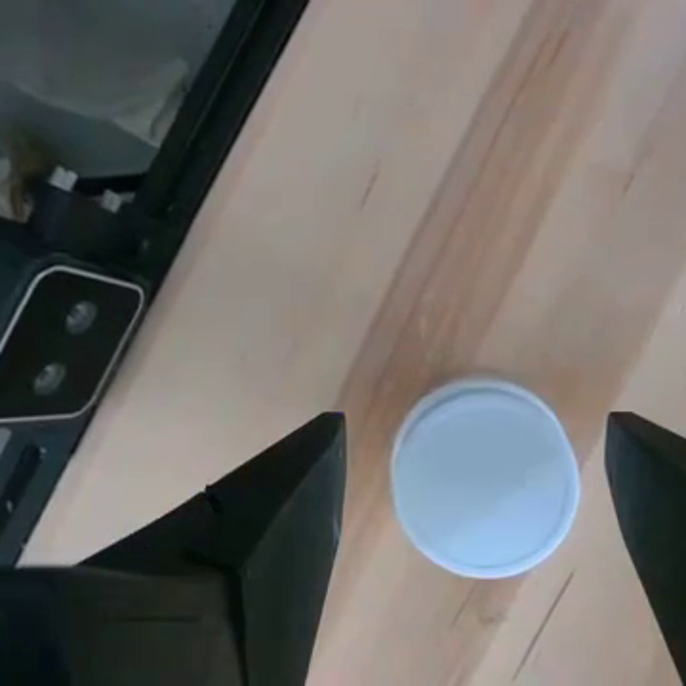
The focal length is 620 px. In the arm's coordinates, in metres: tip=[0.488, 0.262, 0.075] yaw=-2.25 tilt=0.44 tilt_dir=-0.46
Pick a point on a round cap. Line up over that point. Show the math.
Round cap: at (483, 454)
Going straight down, the gripper lands at: (489, 444)
Gap right in the picture ≈ -0.001 m
Gap up in the picture ≈ -0.002 m
Picture right, in the arm's axes = (cos(yaw), sin(yaw)) = (cos(-2.25), sin(-2.25)) = (-0.628, -0.778)
Picture up, in the arm's axes = (-sin(yaw), cos(yaw)) = (0.778, -0.628)
Move = gap right × picture right + gap up × picture up = -0.001 × (-0.628, -0.778) + (-0.002) × (0.778, -0.628) = (-0.001, 0.002) m
Goal = tip + move = (0.488, 0.262) + (-0.001, 0.002) = (0.487, 0.264) m
Length of the move = √((-0.001)² + 0.002²) = 0.002 m
Lined up to begin with (within 0.02 m)? 0.002 < 0.02, so yes
